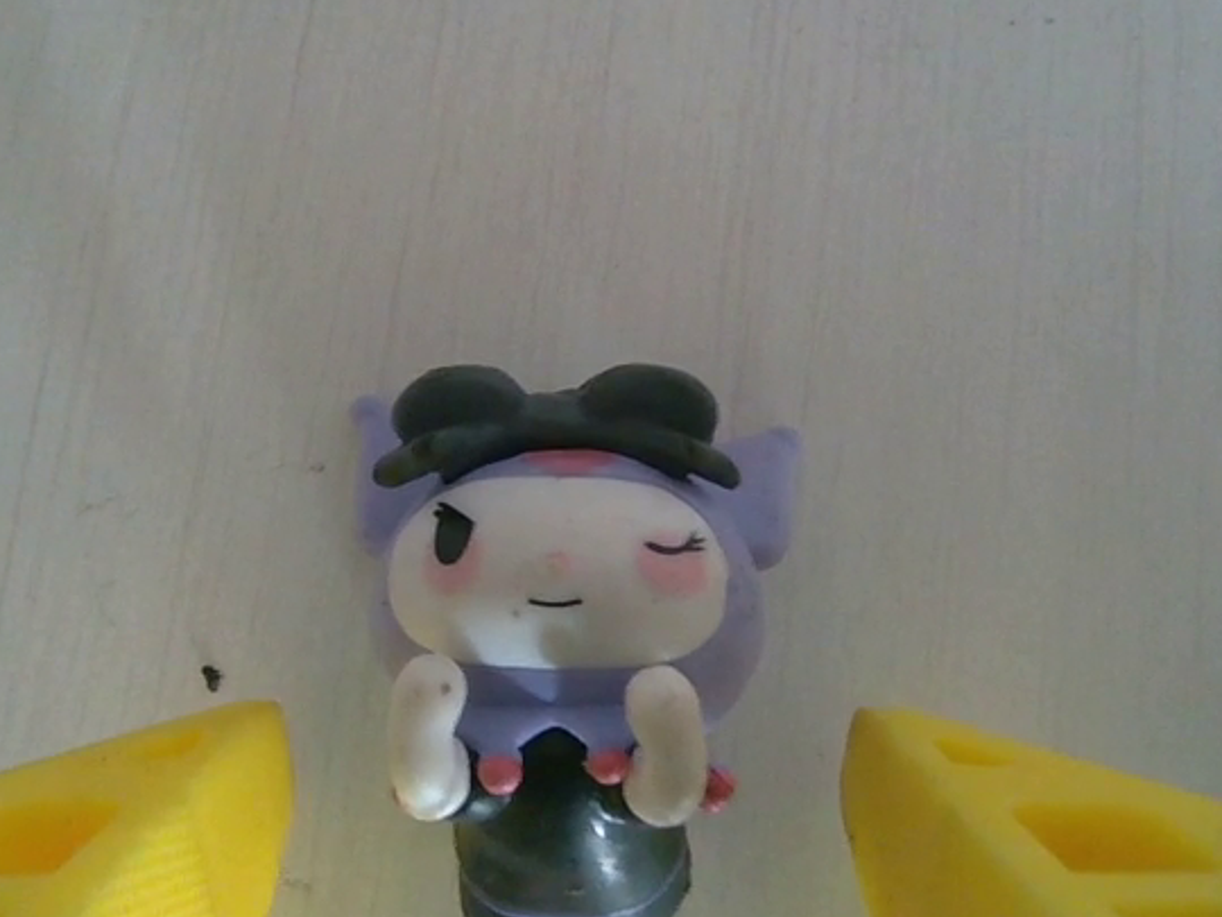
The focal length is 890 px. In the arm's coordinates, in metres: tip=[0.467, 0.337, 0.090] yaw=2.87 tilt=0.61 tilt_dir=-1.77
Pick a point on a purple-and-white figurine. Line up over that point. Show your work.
Purple-and-white figurine: pixel (557, 598)
Spot straight below the gripper: (566, 745)
Error right in the picture ≈ 0.001 m
Error up in the picture ≈ 0.016 m
Picture right, in the arm's axes = (cos(yaw), sin(yaw)) = (cos(2.87), sin(2.87)) = (-0.963, 0.268)
Picture up, in the arm's axes = (-sin(yaw), cos(yaw)) = (-0.268, -0.963)
Move = error right × picture right + error up × picture up = 0.001 × (-0.963, 0.268) + 0.016 × (-0.268, -0.963) = (-0.005, -0.015) m
Target = tip + move = (0.467, 0.337) + (-0.005, -0.015) = (0.462, 0.322) m
Distance to move = √((-0.005)² + (-0.015)²) = 0.016 m
Lined up before moving (within 0.02 m)? 0.016 < 0.02, so yes
